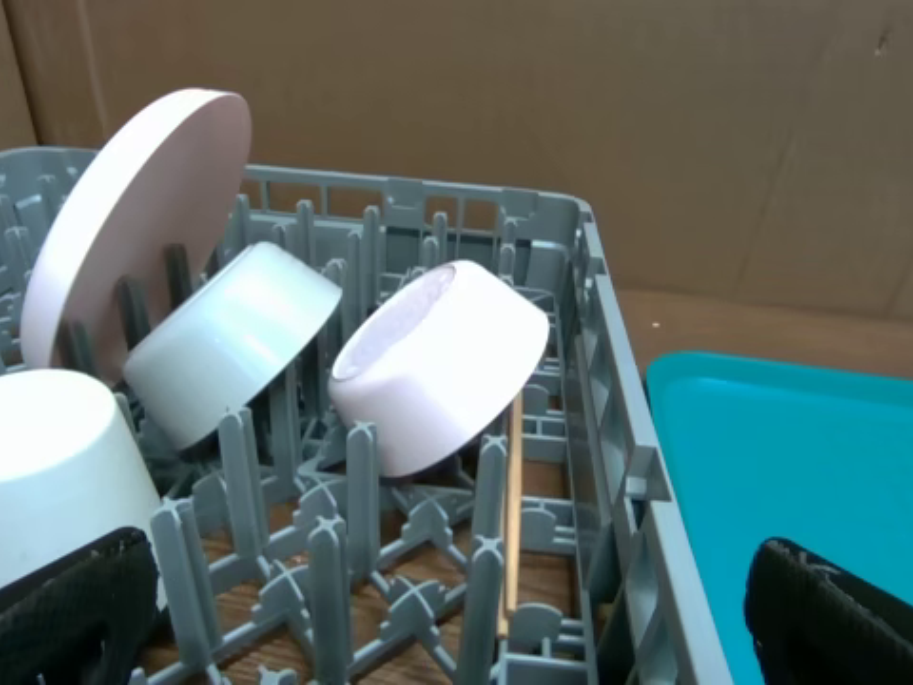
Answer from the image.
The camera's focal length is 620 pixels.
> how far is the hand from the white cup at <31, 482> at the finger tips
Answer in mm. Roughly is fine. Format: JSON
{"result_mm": 148}
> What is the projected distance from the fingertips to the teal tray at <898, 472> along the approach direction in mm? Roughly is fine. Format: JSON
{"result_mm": 238}
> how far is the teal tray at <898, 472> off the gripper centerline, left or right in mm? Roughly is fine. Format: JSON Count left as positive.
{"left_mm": -277}
